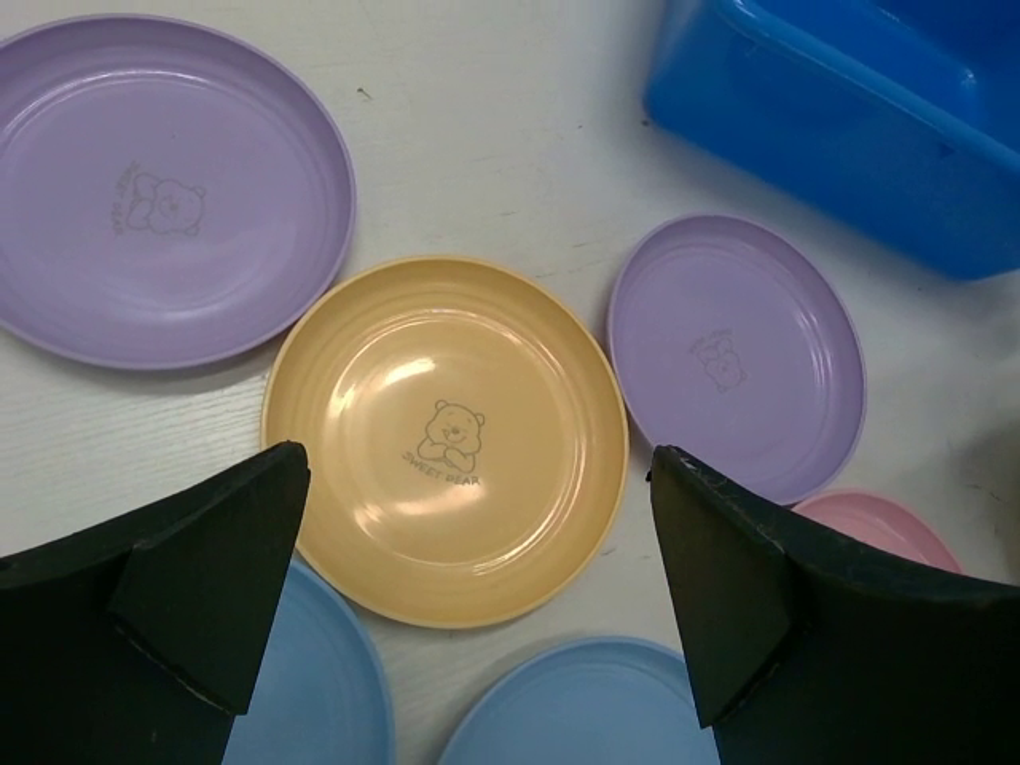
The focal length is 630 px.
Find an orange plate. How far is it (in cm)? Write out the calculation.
Pixel: (447, 439)
Edge pixels: (391, 264), (508, 618)
Apparent size = √((508 − 391)² + (618 − 264)²) = 373 px
Real size ≈ 19.7 cm
Depth = focal length × real size ÷ apparent size = 630 × 19.7 ÷ 373 = 33.3 cm
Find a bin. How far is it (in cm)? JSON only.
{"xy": [863, 94], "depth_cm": 36.3}
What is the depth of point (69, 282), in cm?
31.1
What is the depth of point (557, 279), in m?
0.402
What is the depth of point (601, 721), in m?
0.335
